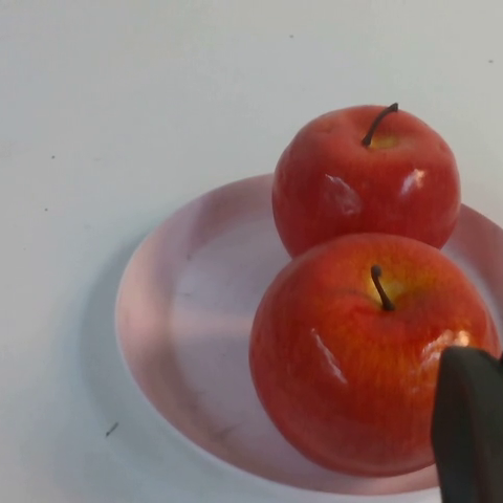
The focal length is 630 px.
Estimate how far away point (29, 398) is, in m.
0.252
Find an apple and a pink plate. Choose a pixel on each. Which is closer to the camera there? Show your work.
Apple: at (349, 340), depth ≈ 18.2 cm
Pink plate: at (198, 277), depth ≈ 29.6 cm
Comparison: 18.2 < 29.6
Closer to the camera: apple
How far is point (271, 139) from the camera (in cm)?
39.1
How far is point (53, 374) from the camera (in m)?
0.261
